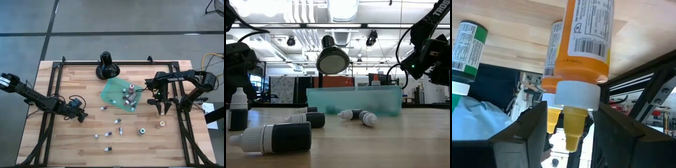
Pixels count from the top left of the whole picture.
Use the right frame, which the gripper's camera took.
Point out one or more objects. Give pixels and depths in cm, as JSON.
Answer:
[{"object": "white cap", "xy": [576, 95], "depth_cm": 8.8}, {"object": "orange bottle", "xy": [583, 51], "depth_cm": 9.0}]

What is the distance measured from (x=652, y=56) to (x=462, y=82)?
253mm

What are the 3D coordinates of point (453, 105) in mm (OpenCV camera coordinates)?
(-138, 27, 183)

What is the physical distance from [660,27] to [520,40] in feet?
0.590

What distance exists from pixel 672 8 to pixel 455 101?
247 millimetres

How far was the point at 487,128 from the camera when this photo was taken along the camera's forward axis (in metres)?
0.676

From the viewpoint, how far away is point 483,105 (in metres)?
0.691

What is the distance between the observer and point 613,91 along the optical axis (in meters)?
0.389

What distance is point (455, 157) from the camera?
0.035 m

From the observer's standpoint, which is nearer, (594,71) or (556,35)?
(594,71)

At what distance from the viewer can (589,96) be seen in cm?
8.9

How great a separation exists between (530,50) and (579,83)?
0.635ft

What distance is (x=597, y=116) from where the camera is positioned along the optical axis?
0.104 meters

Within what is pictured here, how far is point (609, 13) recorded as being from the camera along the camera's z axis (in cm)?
10.1

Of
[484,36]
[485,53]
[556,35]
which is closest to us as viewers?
[556,35]

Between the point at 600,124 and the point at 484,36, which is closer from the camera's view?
the point at 600,124

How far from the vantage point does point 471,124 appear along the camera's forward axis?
658 millimetres

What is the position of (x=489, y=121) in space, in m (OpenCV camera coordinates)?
(-0.340, 0.170, 0.685)
